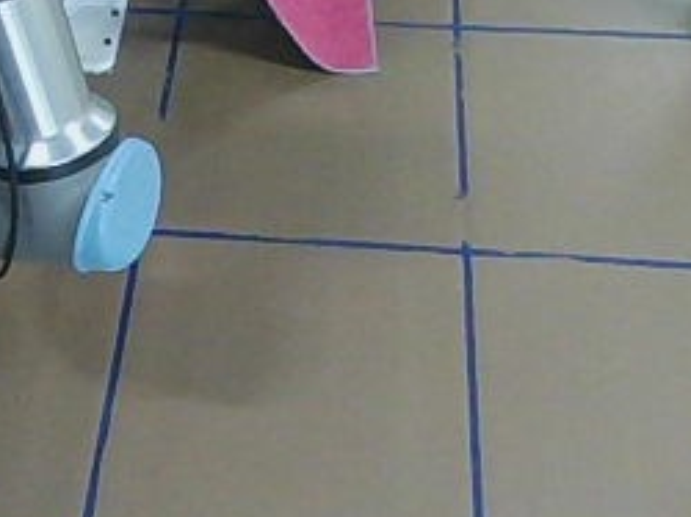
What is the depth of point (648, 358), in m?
1.155
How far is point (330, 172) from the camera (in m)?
1.310
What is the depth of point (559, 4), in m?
1.503
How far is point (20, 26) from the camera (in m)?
0.767
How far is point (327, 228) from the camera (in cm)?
126.0
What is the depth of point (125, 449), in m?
1.088
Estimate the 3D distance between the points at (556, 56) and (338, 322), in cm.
54.6
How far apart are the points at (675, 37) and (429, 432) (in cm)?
73.7
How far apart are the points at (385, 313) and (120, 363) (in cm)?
31.0
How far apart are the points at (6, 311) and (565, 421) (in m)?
0.642
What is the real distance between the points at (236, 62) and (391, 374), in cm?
52.7
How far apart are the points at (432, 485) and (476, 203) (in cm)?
38.6
